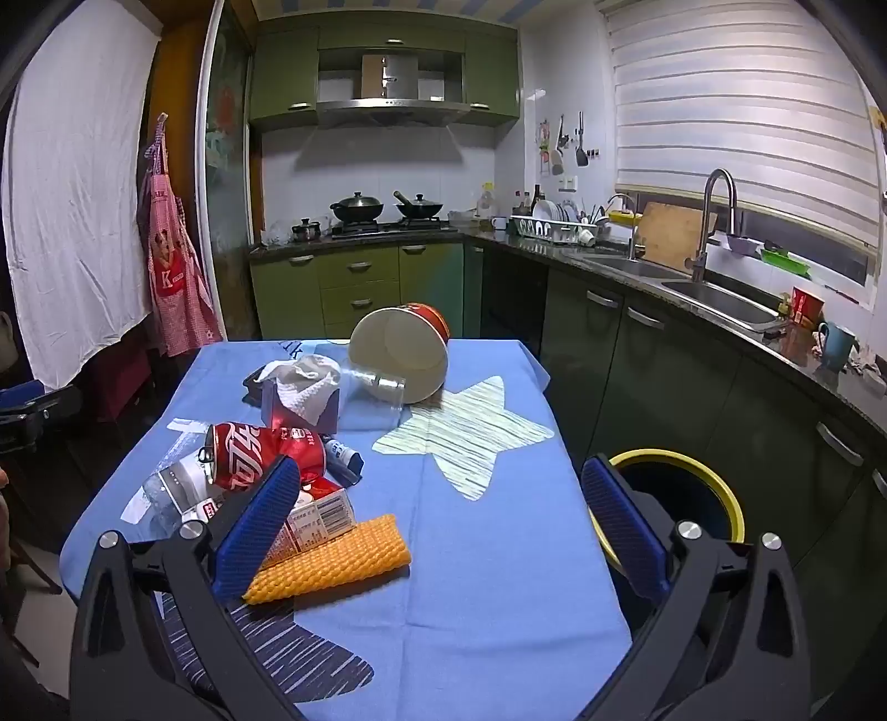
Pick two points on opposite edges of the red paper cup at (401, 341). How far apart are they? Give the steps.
Actual size ≈ 12.8 cm
Edges: (367, 315), (445, 375)
Size in pixels = sqrt((445 - 367)^2 + (375 - 315)^2) = 98 px
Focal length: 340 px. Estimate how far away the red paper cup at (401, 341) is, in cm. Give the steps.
Distance from the camera = focal length * actual size / size in pixels = 340 * 12.8 / 98 = 44.4 cm
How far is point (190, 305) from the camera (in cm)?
109.8
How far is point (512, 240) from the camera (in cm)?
161.6
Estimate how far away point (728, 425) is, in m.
0.559
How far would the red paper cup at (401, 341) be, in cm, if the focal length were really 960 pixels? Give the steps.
Distance from the camera = focal length * actual size / size in pixels = 960 * 12.8 / 98 = 125.4 cm
